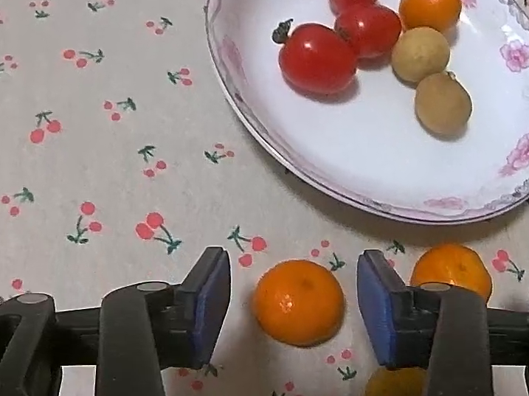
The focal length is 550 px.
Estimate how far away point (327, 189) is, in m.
0.20
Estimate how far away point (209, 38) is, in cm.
22.7
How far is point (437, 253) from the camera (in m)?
0.22
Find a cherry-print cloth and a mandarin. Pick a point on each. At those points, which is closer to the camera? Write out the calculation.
Cherry-print cloth: pixel (34, 124), depth: about 22.2 cm
Mandarin: pixel (296, 304), depth: about 19.2 cm
Comparison: 19.2 < 22.2
Answer: mandarin
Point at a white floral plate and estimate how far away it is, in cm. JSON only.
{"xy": [362, 147], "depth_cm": 25.2}
